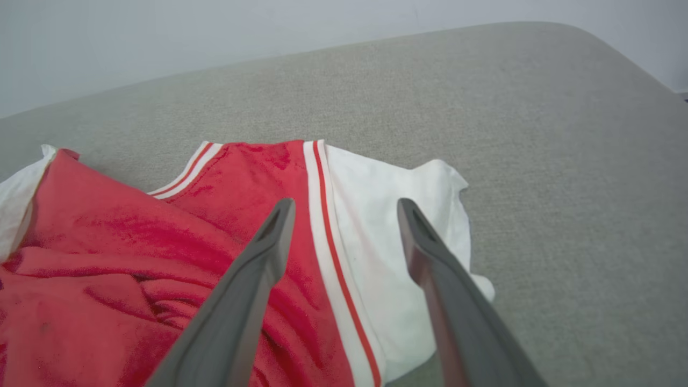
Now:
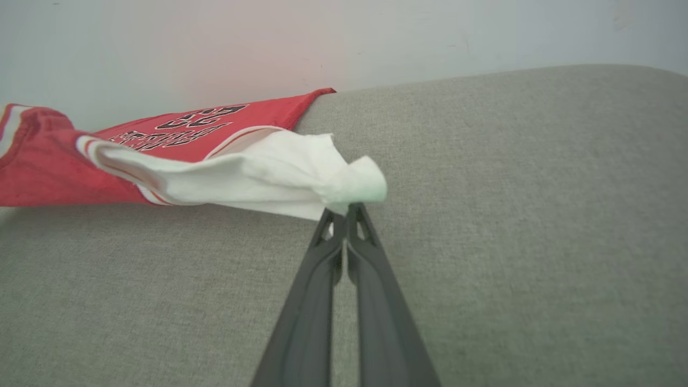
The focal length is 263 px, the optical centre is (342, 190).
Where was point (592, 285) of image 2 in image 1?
[495, 138]
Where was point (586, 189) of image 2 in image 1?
[495, 90]
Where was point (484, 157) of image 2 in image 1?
[426, 77]
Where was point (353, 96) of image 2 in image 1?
[324, 50]
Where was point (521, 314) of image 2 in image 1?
[450, 155]
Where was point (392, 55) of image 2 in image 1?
[355, 24]
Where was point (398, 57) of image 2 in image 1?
[360, 26]
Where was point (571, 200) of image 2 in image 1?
[484, 96]
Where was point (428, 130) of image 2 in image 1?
[385, 65]
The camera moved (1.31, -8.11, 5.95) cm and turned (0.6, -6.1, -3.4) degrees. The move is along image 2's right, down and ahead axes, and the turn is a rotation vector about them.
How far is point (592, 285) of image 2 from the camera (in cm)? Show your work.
Same point in image 1: (495, 138)
Lens distortion: too large to triangulate
Depth ≈ 13.1 cm
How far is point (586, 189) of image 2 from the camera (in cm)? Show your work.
Same point in image 1: (495, 90)
Lens distortion: too large to triangulate
Depth ≈ 16.6 cm
